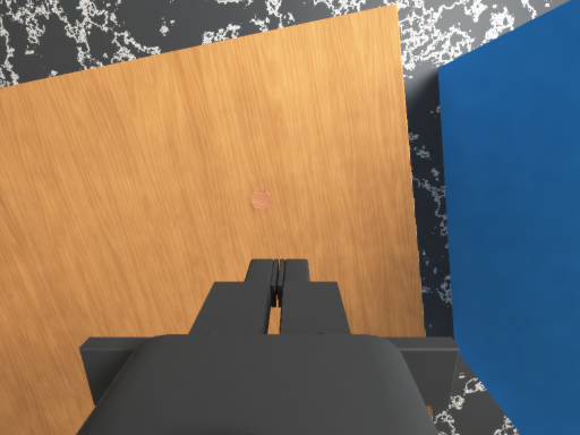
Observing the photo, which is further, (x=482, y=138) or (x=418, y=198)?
(x=418, y=198)

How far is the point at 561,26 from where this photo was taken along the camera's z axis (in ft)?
1.625

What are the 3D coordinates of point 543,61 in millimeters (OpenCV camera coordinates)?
(449, -276, 541)

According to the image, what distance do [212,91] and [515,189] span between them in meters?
0.669

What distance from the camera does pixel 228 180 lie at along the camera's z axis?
0.375 metres

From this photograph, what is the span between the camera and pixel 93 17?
2.951 ft

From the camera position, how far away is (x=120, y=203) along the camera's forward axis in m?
0.384

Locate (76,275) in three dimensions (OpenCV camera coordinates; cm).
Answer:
(-28.7, 7.8, 41.0)

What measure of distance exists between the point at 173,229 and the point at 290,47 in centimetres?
25.8

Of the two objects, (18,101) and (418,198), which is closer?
(18,101)

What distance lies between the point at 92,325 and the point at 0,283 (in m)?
0.132

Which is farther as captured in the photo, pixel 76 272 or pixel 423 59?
pixel 423 59

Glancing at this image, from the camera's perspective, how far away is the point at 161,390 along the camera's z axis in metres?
0.070

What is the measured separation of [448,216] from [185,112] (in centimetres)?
93.4

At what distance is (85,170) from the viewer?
1.230 feet

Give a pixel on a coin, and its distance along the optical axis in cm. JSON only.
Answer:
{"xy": [261, 199], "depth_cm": 37.8}

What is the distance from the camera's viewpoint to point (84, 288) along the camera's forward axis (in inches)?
16.32

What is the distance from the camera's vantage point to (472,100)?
76.8cm
